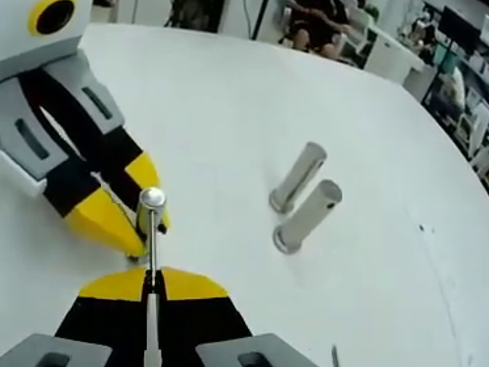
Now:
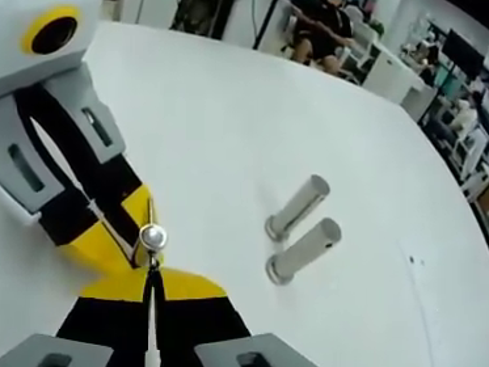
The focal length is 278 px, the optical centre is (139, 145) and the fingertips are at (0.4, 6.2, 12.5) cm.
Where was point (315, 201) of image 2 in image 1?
[314, 166]
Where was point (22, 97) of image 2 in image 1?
[26, 80]
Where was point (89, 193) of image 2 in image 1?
[93, 163]
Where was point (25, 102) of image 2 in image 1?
[29, 84]
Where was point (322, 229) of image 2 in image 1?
[322, 190]
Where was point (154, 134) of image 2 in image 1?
[155, 125]
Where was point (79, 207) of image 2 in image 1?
[83, 174]
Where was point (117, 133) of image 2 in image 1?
[116, 108]
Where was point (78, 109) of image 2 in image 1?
[78, 88]
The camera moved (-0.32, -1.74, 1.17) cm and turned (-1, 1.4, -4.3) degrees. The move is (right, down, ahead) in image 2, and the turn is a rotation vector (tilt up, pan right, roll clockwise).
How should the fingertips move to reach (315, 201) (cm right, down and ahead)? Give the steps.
Match in image 1: (314, 166)
Lens distortion: too large to triangulate
Estimated depth ≈ 16.8 cm
Right of the camera ≈ 12.6 cm
Down from the camera ≈ 4.0 cm
From the fingertips = (right, down, depth) - fingertips = (12.6, 4.0, 16.8) - (0.4, 6.2, 12.5) = (12.2, -2.2, 4.3) cm
Between the fingers? no
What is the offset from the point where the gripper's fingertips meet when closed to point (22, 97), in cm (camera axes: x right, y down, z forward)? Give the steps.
Match in image 1: (26, 80)
Lens distortion: too large to triangulate
Estimated depth ≈ 13.8 cm
Right of the camera ≈ -6.3 cm
Down from the camera ≈ -2.6 cm
From the fingertips = (right, down, depth) - fingertips = (-6.3, -2.6, 13.8) - (0.4, 6.2, 12.5) = (-6.7, -8.8, 1.3) cm
Between the fingers? no
